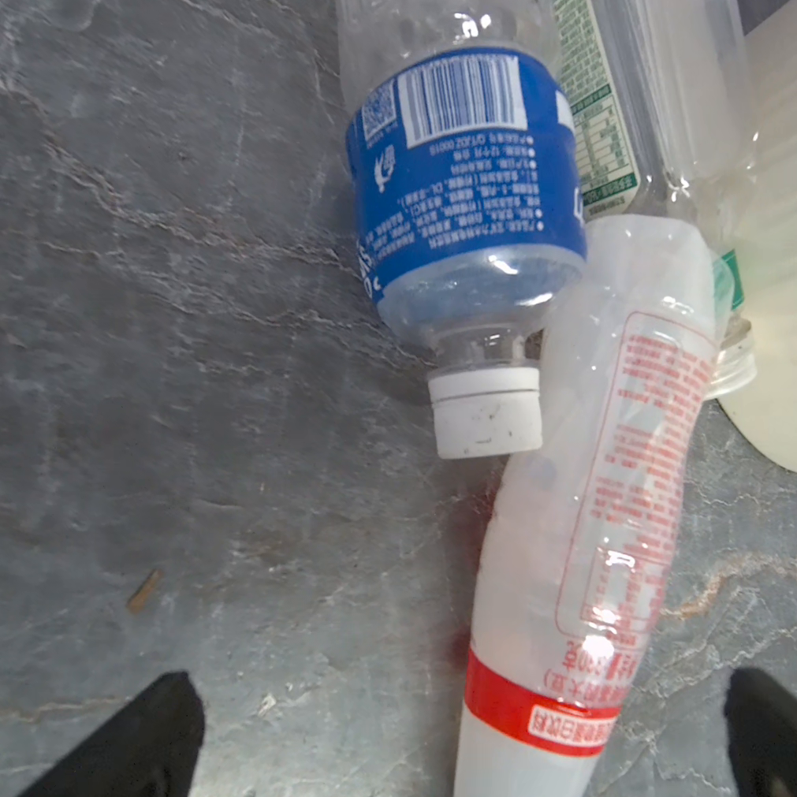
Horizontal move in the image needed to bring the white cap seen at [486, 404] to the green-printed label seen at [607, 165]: right.
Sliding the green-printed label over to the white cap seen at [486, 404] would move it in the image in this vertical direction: down.
